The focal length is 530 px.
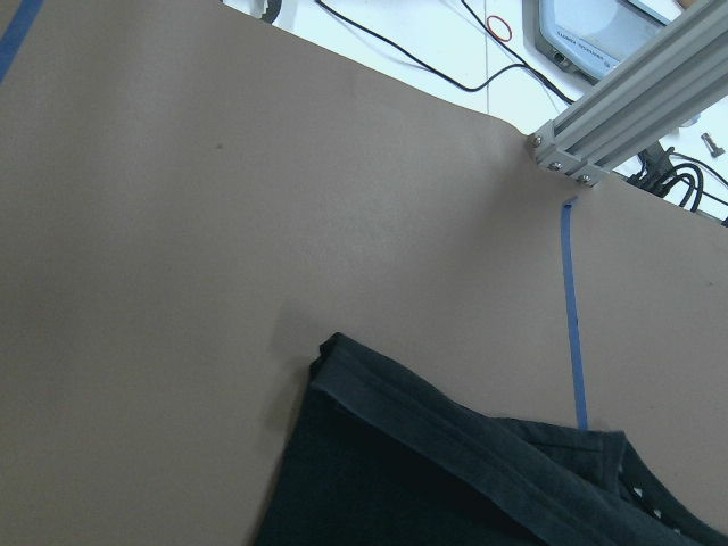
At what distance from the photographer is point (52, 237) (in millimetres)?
261

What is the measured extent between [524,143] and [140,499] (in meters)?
0.38

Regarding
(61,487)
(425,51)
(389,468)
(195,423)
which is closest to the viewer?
(61,487)

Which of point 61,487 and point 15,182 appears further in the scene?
point 15,182

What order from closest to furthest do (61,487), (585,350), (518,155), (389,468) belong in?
(61,487) → (389,468) → (585,350) → (518,155)

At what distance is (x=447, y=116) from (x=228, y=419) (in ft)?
0.94

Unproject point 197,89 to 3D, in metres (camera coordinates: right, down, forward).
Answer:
(-0.104, -0.116, 0.329)

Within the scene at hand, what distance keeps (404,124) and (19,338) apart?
0.28 metres

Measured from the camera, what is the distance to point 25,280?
24.9 cm

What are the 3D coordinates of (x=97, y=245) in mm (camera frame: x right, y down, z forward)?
(-136, -16, 270)

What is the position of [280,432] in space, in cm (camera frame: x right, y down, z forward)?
(-4.4, 8.2, 27.6)

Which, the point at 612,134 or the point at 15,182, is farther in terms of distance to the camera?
the point at 612,134

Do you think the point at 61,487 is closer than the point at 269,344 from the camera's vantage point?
Yes

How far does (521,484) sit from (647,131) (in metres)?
0.27

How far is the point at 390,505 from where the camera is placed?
27.4 cm

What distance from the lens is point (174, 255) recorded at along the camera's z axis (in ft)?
0.94

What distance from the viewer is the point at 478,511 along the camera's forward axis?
0.966 feet

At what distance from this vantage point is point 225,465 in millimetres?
258

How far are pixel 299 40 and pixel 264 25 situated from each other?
26mm

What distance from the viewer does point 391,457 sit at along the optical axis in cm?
28.3

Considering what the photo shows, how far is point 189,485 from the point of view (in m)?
0.25

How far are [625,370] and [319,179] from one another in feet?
0.89

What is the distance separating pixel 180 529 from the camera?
0.787ft
